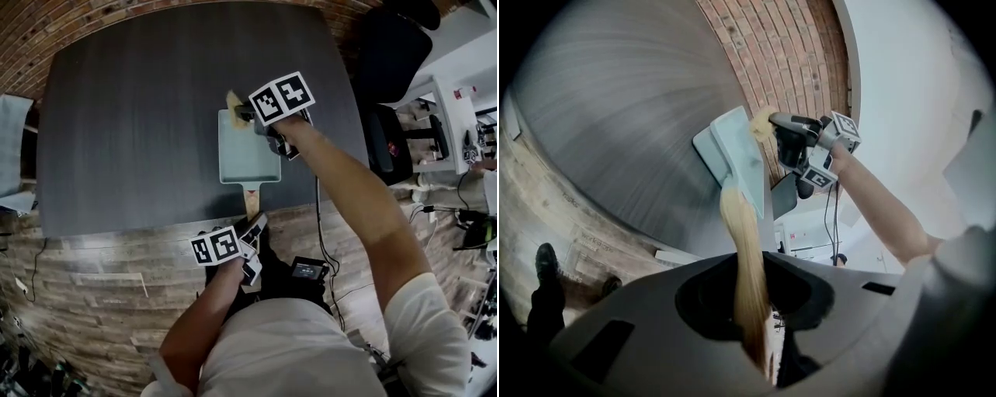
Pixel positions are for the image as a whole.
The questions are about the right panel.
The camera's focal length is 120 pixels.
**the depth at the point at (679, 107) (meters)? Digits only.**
0.097

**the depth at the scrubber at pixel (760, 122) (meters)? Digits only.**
0.211

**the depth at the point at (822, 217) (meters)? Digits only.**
1.244

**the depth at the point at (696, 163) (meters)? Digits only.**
0.119

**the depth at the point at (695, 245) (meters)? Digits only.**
0.097

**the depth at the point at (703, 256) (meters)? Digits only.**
0.103

